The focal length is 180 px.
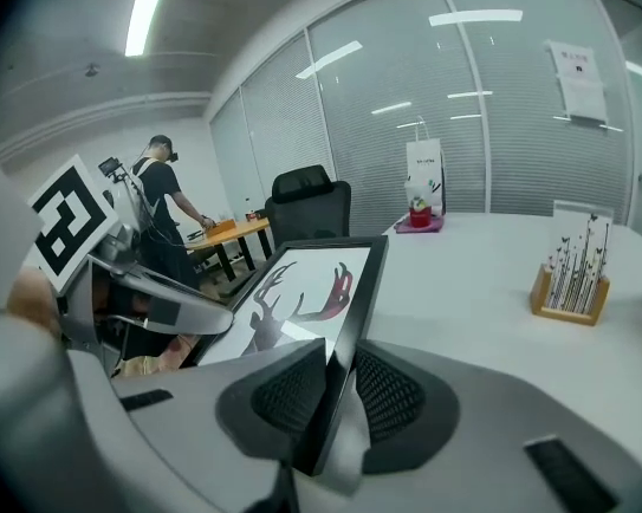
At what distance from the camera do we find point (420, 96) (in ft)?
2.524

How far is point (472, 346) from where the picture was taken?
13.9 centimetres

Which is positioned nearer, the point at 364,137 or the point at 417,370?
the point at 417,370

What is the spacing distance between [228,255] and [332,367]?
3.534 meters

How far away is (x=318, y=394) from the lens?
0.095m

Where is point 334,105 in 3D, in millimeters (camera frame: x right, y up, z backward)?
(71, 1181, -1150)

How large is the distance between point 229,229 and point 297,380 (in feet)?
5.749

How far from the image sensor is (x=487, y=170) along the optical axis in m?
0.703

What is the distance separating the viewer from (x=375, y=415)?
0.257ft

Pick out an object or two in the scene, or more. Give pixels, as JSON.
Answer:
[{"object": "person", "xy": [162, 213]}]

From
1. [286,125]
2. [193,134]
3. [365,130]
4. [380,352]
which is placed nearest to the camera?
[380,352]

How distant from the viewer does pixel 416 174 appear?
0.548 m

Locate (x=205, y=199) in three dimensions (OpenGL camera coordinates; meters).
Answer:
(-1.937, 0.935, -2.675)

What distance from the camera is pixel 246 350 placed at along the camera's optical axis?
0.132 m

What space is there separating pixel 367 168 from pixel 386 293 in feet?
4.036

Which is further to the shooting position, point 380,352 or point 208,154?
point 208,154

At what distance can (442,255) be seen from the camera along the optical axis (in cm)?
32.8

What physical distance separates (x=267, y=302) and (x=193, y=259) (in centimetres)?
283.1
